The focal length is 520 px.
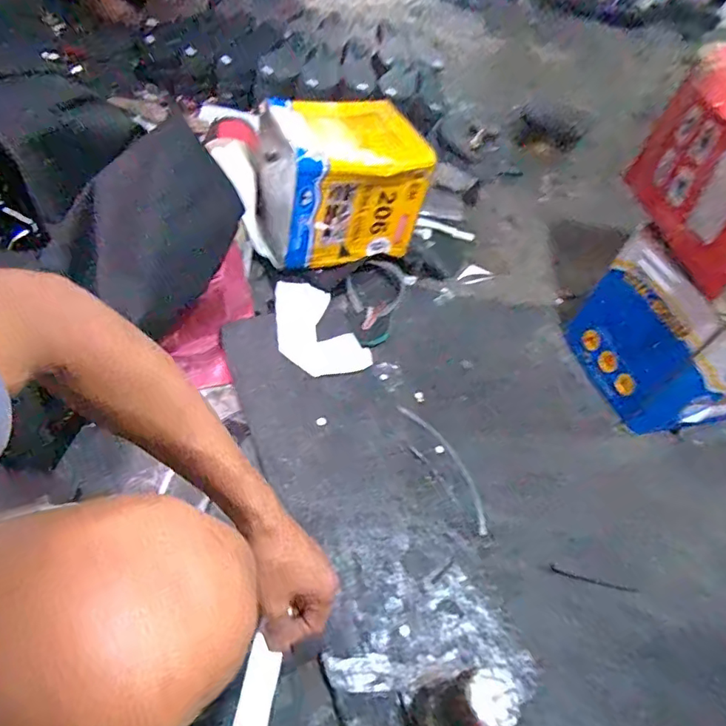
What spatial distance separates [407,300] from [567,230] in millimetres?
496

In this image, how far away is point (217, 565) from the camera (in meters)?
0.22

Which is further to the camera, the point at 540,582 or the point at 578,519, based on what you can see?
the point at 578,519

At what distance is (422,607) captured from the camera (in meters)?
0.69

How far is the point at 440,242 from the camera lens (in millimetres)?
1149

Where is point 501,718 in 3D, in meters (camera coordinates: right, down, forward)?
(0.122, 0.317, 0.500)

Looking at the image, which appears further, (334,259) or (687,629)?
(334,259)

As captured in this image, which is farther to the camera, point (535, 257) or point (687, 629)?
point (535, 257)

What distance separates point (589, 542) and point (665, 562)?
0.344 feet

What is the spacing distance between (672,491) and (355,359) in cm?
54.2

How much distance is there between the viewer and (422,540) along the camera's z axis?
0.73 meters

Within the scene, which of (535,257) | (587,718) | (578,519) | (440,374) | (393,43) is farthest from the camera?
(393,43)

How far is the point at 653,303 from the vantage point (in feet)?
2.77

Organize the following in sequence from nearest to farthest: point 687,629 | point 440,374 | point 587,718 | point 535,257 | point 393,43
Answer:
point 587,718
point 687,629
point 440,374
point 535,257
point 393,43

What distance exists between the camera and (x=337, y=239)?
37.32 inches

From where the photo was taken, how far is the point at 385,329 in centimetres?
94.0

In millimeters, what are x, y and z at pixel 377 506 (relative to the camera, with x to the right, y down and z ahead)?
(19, 197, 741)

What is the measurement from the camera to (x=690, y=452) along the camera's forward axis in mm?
933

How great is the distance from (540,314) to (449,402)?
0.32 metres

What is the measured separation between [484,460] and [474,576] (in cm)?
18.7

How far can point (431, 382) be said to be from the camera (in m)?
0.91

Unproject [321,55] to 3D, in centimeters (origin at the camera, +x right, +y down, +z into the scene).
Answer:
(-10.4, -76.7, 126.2)

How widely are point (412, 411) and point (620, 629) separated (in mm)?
387
